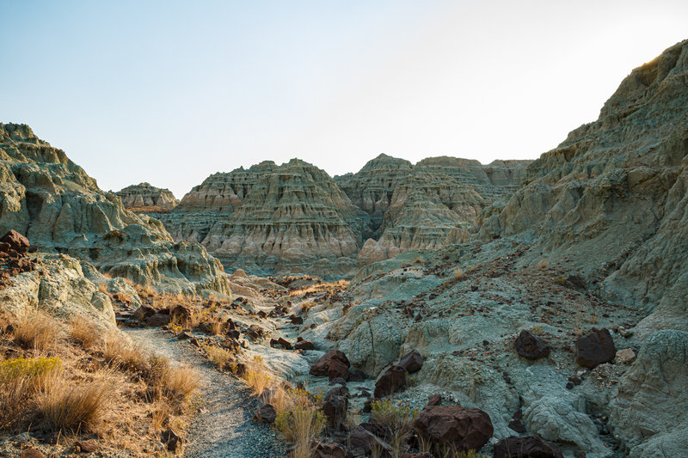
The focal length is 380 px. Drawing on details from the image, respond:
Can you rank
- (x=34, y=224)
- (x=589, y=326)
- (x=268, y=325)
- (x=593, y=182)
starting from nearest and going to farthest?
1. (x=589, y=326)
2. (x=593, y=182)
3. (x=268, y=325)
4. (x=34, y=224)

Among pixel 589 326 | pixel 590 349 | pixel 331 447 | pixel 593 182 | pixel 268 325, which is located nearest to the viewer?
pixel 331 447

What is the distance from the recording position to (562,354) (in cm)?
745

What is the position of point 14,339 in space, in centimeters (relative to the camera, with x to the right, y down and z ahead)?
(-519, 175, 594)

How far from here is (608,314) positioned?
8.91 metres

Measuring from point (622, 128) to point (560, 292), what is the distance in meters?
10.4

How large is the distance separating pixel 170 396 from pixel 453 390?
5.18 meters

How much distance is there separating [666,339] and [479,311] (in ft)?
15.3

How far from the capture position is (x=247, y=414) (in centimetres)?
670

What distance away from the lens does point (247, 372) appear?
8.74 metres

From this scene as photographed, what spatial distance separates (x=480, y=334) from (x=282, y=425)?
5.48m

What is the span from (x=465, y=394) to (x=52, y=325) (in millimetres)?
7605

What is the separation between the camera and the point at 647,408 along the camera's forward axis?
5500mm

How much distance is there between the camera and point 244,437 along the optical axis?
231 inches

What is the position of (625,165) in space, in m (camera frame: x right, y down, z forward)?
(10.05, -2.27, 13.46)

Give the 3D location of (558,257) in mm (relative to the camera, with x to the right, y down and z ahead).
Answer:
(7342, 971, 12914)

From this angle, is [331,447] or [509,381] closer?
[331,447]

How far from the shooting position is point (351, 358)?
1070 centimetres

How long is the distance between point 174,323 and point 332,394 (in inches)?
281

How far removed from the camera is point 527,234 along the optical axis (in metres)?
17.6

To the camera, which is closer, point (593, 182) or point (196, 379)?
point (196, 379)

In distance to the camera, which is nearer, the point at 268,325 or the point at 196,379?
the point at 196,379

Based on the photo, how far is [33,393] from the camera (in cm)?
473
